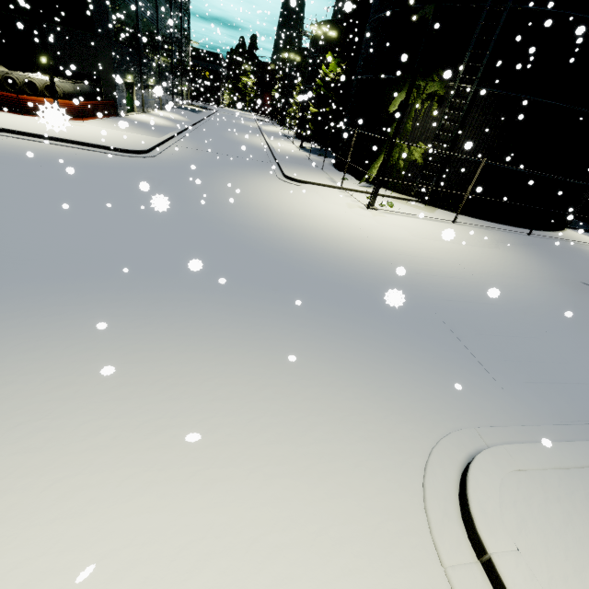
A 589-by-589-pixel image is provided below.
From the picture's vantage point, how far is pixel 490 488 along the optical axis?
3402mm

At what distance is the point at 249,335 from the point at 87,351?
2417 mm

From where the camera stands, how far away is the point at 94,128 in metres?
17.6

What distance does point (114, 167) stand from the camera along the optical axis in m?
12.4

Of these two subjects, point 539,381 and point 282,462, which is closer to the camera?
point 282,462

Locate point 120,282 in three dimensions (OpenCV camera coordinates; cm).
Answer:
(-344, -23, 582)

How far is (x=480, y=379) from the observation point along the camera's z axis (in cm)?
545

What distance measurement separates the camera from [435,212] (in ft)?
55.6

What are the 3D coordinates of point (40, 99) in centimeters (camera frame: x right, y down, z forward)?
(-1470, -1129, 1708)

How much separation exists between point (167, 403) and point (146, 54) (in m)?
39.3

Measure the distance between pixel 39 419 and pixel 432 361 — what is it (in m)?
6.01

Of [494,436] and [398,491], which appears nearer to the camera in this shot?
[398,491]

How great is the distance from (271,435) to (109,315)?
3.44 metres

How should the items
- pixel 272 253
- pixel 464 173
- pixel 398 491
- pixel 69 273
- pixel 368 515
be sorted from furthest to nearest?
pixel 464 173
pixel 272 253
pixel 69 273
pixel 398 491
pixel 368 515

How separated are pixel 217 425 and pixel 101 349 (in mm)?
2169

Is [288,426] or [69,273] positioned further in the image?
[69,273]

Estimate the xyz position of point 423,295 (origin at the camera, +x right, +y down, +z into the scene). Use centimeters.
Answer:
(347, 4, 791)

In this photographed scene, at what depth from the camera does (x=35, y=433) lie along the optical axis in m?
3.24

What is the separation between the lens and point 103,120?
21.8 metres

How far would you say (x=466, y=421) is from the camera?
4559mm

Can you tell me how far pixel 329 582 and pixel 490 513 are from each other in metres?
1.87

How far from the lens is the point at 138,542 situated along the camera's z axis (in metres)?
2.64

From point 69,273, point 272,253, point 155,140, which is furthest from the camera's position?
point 155,140
